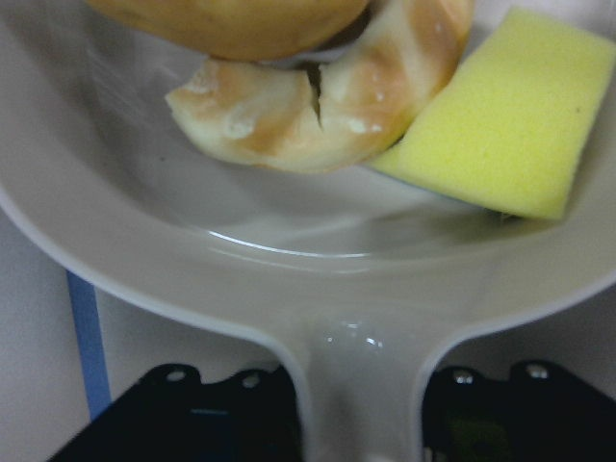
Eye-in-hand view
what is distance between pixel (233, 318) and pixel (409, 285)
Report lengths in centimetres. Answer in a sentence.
Taking depth into account, pixel (233, 318) and pixel (409, 285) are 6.0 cm apart.

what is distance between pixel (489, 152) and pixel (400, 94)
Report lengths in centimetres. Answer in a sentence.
Taking depth into account, pixel (489, 152) and pixel (400, 94) are 3.2 cm apart.

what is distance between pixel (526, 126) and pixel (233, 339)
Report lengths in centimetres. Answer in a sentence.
Taking depth into account, pixel (526, 126) and pixel (233, 339) are 13.0 cm apart.

